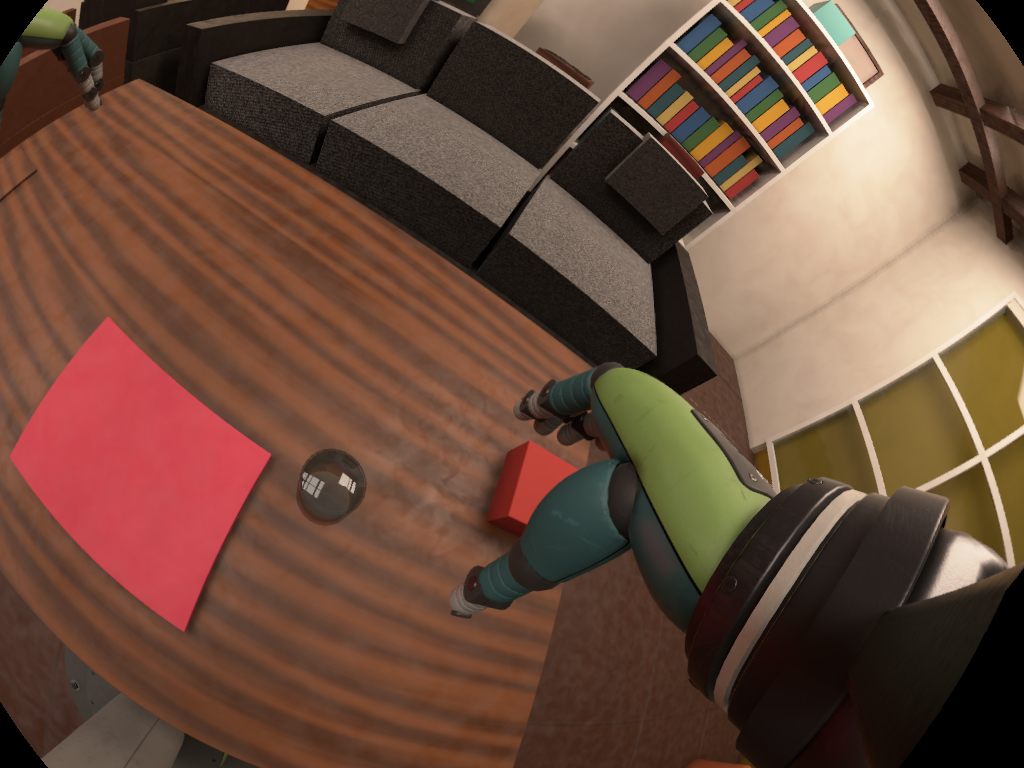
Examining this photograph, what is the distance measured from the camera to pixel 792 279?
2.298m

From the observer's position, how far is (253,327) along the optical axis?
15.83 inches

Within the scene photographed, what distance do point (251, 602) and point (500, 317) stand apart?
610 mm

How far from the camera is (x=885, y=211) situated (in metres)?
1.504

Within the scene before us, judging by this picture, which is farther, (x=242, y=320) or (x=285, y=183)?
(x=285, y=183)

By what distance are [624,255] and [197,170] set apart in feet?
4.969

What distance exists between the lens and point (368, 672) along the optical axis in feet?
0.993

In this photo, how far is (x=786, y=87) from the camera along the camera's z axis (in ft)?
3.539

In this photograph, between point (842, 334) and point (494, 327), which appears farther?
point (842, 334)

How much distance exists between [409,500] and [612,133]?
148.8 centimetres

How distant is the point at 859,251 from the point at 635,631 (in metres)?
3.198

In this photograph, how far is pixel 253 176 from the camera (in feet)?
1.584

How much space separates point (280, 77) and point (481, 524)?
151.7 cm

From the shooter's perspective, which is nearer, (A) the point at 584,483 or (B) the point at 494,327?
(A) the point at 584,483

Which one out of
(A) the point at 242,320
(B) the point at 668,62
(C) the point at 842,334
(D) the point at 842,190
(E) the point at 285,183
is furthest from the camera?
(C) the point at 842,334

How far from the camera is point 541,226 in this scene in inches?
45.07

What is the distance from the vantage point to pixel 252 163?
49.0cm

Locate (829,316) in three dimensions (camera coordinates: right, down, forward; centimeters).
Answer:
(271.8, -57.8, 223.3)

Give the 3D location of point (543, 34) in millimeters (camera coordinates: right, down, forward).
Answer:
(202, -2239, 1554)

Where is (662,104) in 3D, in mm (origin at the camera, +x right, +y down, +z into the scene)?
(775, -1439, 1367)

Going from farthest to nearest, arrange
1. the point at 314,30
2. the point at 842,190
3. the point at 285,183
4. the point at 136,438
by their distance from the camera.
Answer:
the point at 842,190 > the point at 314,30 > the point at 285,183 > the point at 136,438

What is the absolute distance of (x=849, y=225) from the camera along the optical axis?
175.4 centimetres

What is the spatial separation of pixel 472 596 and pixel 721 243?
298.0cm
